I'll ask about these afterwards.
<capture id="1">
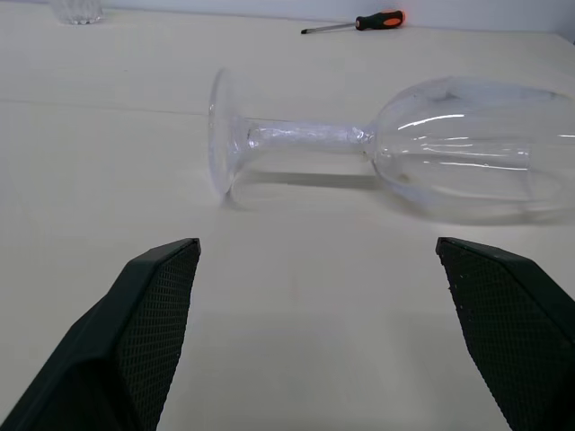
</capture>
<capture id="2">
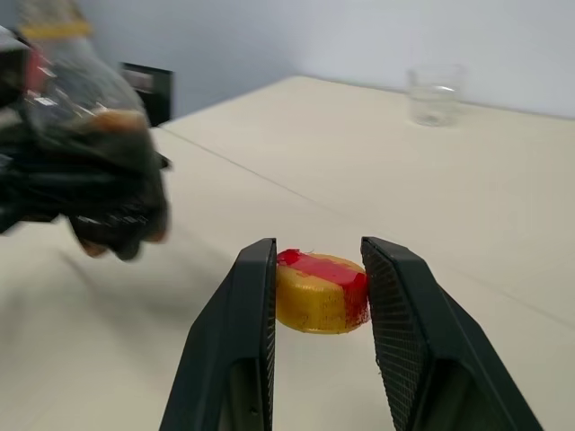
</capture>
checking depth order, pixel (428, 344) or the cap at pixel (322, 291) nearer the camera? Pixel (428, 344).
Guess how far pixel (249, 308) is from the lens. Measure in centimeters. 6.6 centimeters.
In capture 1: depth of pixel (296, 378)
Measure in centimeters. 13.6 centimeters.
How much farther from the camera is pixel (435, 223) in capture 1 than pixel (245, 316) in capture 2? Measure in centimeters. 13.7 centimeters.
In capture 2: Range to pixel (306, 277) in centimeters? 9.2 centimeters.
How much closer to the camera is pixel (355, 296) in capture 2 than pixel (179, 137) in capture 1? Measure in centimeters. 17.6 centimeters.
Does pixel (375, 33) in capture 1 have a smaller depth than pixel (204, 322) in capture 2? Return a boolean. False
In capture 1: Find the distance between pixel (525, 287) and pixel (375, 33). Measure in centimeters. 53.3 centimeters.
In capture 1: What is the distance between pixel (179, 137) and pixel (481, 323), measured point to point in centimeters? 23.7 centimeters.
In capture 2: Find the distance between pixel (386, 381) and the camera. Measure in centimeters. 7.8 centimeters.
